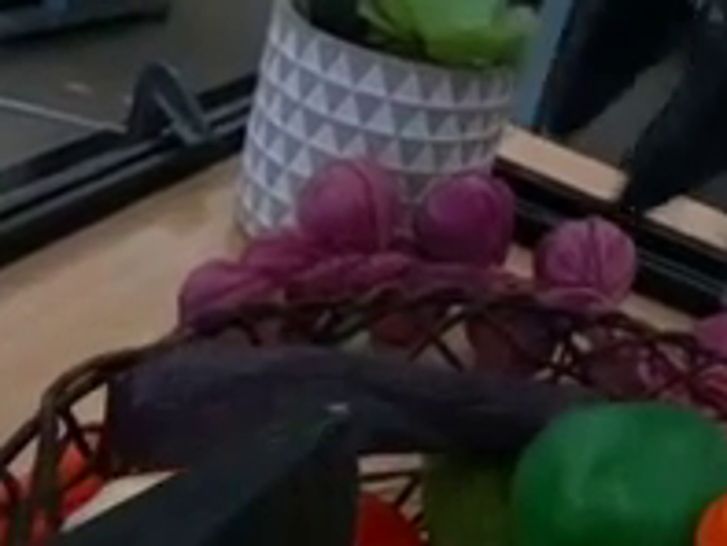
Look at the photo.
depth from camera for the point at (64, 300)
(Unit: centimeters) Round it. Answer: The point at (64, 300) sits about 57 centimeters away.
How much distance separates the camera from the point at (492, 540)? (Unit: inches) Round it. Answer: Maybe 13 inches.
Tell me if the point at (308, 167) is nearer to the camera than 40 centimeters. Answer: Nope
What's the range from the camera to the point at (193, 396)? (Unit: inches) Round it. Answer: It's 12 inches away.
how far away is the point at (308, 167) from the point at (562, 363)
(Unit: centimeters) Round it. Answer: approx 24 centimeters
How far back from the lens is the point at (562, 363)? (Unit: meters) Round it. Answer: The point at (562, 363) sits about 0.40 meters away.
